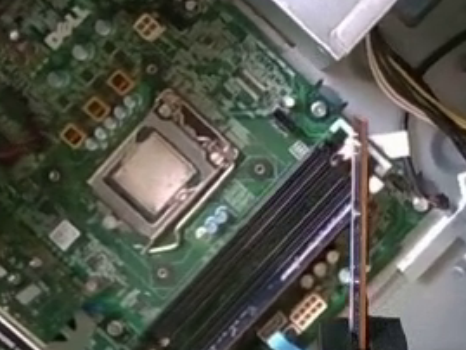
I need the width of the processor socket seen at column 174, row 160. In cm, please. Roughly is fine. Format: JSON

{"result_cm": 7}

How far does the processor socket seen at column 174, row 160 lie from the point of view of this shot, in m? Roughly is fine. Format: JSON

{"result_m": 0.35}

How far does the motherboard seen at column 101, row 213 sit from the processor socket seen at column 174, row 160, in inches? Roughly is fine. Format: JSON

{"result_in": 2}

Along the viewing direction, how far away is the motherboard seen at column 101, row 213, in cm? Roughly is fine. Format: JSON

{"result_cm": 36}

